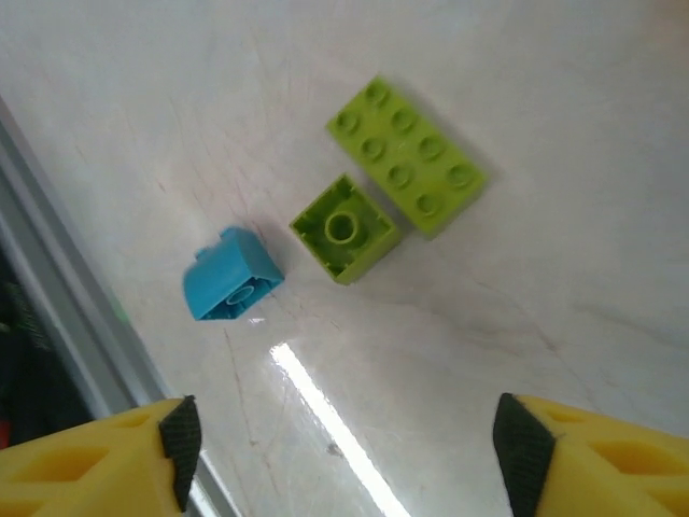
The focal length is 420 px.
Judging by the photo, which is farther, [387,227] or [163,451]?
[387,227]

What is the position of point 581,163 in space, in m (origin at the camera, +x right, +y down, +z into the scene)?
(0.096, -0.038, 0.166)

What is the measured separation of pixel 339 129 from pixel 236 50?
91 millimetres

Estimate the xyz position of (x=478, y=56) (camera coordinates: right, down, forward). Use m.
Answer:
(0.061, -0.089, 0.183)

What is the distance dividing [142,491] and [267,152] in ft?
0.539

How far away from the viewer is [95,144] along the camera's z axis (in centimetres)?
23.7

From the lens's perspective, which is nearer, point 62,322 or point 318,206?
point 318,206

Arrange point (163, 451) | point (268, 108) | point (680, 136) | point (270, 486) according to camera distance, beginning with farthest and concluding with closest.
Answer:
point (268, 108), point (270, 486), point (680, 136), point (163, 451)

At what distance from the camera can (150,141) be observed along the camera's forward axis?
0.744 ft

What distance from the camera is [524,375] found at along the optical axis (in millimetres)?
163

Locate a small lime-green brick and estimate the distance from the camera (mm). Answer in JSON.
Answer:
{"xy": [345, 227], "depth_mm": 174}

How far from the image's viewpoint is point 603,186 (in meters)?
0.163

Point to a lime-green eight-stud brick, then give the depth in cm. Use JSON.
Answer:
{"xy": [408, 170], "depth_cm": 16.2}

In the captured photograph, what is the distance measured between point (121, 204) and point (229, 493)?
15.7cm

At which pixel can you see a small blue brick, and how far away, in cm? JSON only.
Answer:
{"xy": [230, 276], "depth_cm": 17.0}

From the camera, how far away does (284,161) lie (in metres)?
0.203

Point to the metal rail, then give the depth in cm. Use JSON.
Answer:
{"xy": [74, 323], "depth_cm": 22.7}

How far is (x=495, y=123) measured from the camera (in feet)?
0.583

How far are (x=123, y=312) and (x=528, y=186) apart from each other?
20.3 centimetres

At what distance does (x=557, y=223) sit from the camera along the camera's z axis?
6.56 inches

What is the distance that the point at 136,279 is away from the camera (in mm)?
219
